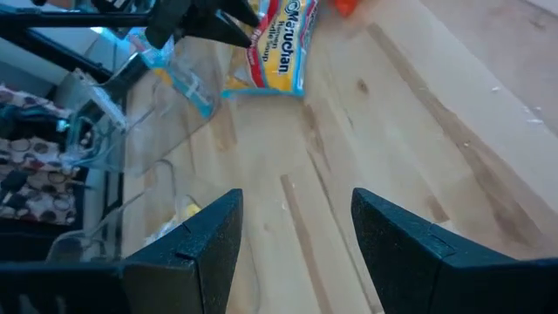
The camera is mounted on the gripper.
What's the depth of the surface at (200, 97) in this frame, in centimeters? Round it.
42
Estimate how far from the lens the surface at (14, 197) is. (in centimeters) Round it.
237
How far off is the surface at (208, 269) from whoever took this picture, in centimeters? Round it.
6
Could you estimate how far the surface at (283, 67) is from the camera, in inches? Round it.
13
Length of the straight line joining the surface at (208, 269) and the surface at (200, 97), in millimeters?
389
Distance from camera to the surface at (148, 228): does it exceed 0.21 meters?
Yep
